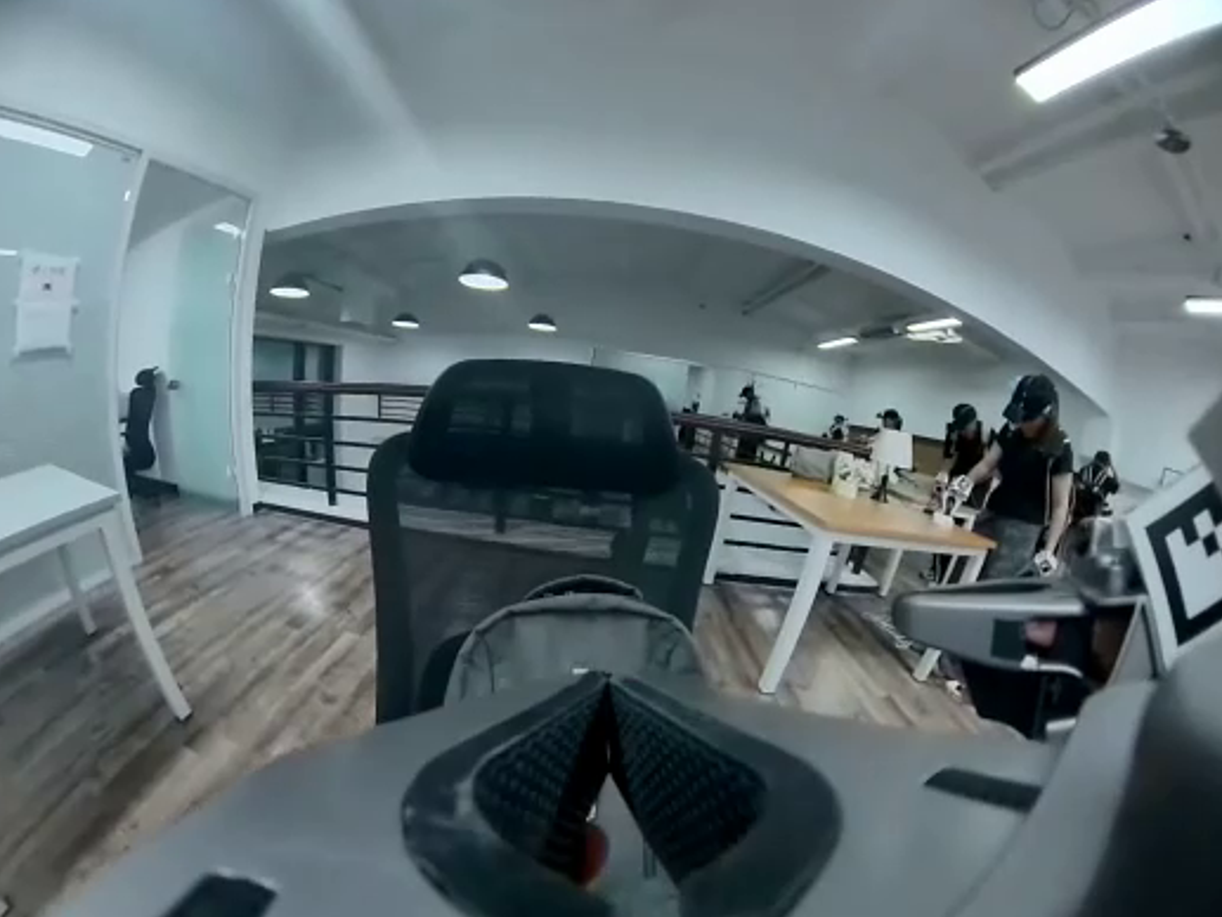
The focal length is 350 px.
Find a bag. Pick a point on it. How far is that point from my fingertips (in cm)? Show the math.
Where the fingertips would meet: pixel (628, 655), depth ≈ 11.0 cm
Bag: pixel (570, 629), depth ≈ 40.8 cm
Ahead = object depth − fingertip depth = 40.8 − 11.0 = 29.8 cm
Right of the fingertips ≈ -4.8 cm
Down from the fingertips ≈ 11.1 cm
Distance = √(ahead² + right² + down²) = √(29.8² + (-4.8)² + 11.1²) = 32.2 cm
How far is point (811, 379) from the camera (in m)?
5.62
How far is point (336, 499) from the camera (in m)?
2.37
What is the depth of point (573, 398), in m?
0.46
